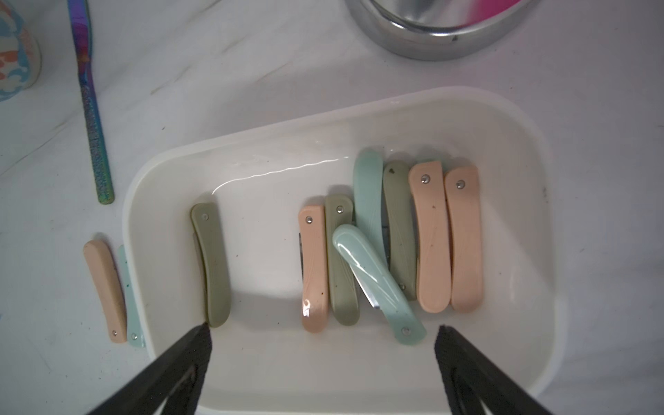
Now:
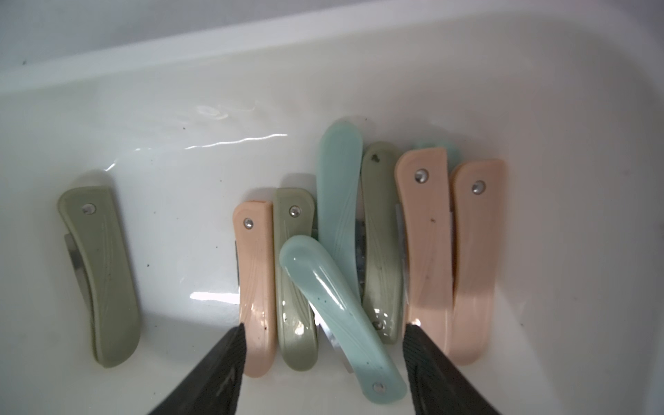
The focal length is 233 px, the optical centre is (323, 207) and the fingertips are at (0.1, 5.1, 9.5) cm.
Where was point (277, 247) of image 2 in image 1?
[329, 235]
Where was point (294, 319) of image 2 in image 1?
[342, 286]
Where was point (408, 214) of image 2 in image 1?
[417, 204]
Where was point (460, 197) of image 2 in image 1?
[449, 191]
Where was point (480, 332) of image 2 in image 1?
[476, 285]
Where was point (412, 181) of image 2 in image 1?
[419, 182]
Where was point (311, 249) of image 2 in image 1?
[354, 233]
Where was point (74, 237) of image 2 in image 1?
[198, 234]
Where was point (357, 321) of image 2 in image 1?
[387, 282]
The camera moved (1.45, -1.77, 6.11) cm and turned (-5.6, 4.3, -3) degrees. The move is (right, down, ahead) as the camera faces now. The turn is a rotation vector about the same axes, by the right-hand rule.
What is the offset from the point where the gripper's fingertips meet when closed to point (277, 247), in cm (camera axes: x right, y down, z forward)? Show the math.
In image 1: (329, 235)
Lens distortion: small
Corrected for the turn = (329, 235) rotated by (5.6, -4.3, 3) degrees = (311, 212)
Disparity in y = 212 - 247 = -35 px
Pixels from centre = 212 - 207 = 5 px
Depth = (focal length * move down - pixels from centre * move ahead) / disparity = (233 * (-1.77) - 5 * 6.11) / (-35) = (-412.41 - 30.55) / (-35) = -442.96 / (-35) = 12.7 cm
Right of the camera: about -2.5 cm
Down from the camera: about 2.0 cm
From the fingertips = (right, down, depth) - fingertips = (-2.5, 2.0, 12.7) - (0.1, 5.1, 9.5) = (-2.6, -3.1, 3.2) cm
Between the fingers? no
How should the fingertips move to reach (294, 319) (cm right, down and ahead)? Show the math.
In image 1: (342, 286)
Lens distortion: small
Corrected for the turn = (342, 286) rotated by (5.6, -4.3, 3) degrees = (321, 262)
Disparity in y = 262 - 319 = -57 px
Pixels from centre = 262 - 207 = 55 px
Depth = (focal length * move down - pixels from centre * move ahead) / disparity = (233 * (-1.77) - 55 * 6.11) / (-57) = (-412.41 - 336.05) / (-57) = -748.46 / (-57) = 13.1 cm
Right of the camera: about -1.6 cm
Down from the camera: about 5.9 cm
From the fingertips = (right, down, depth) - fingertips = (-1.6, 5.9, 13.1) - (0.1, 5.1, 9.5) = (-1.7, 0.8, 3.6) cm
Between the fingers? no
